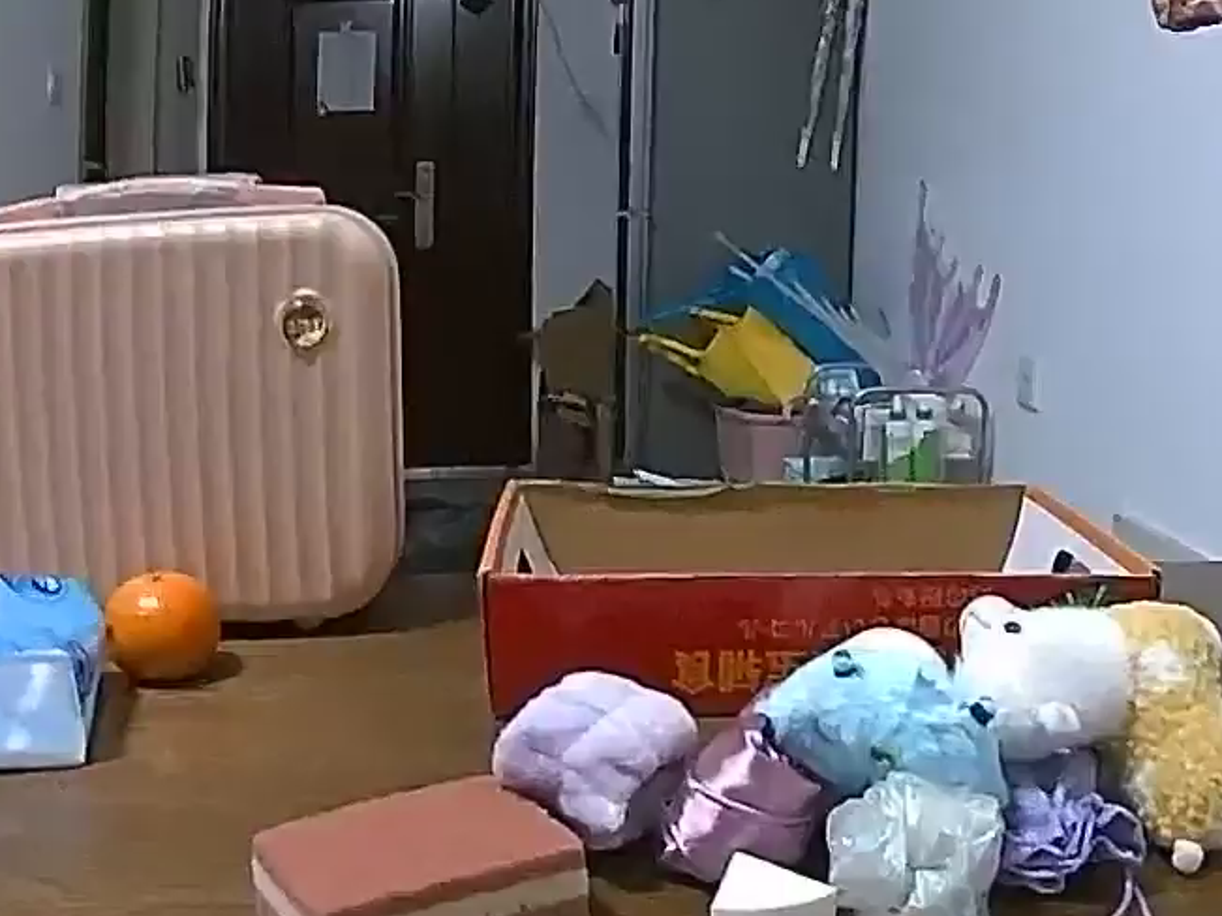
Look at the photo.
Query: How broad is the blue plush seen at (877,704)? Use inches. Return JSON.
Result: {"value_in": 2.1}
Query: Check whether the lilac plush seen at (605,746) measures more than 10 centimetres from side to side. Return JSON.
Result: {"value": false}
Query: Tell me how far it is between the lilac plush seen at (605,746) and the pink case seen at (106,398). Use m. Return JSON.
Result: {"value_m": 0.402}
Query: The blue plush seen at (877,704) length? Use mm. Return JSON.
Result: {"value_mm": 82}
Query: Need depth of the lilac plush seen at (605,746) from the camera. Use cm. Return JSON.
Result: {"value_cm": 48.8}
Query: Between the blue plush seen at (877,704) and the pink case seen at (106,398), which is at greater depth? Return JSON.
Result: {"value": "pink case"}
